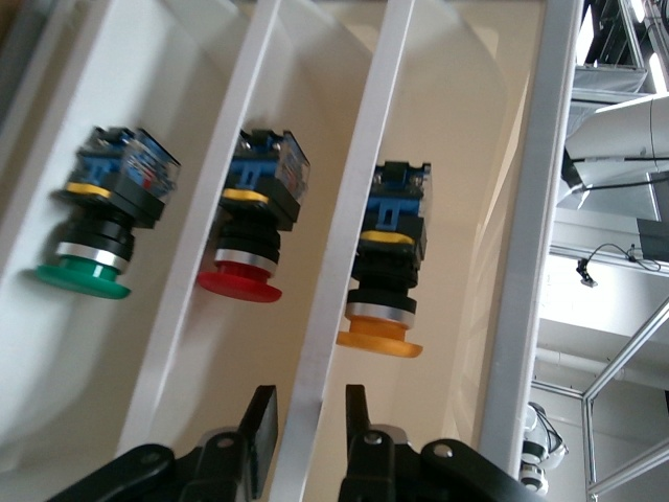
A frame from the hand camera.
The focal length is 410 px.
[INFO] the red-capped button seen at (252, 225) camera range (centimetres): 17.6
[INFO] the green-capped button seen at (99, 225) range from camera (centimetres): 17.6
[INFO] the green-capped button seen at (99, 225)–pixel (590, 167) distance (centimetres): 55.0
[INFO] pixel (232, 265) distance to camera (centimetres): 17.3
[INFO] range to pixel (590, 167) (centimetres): 51.1
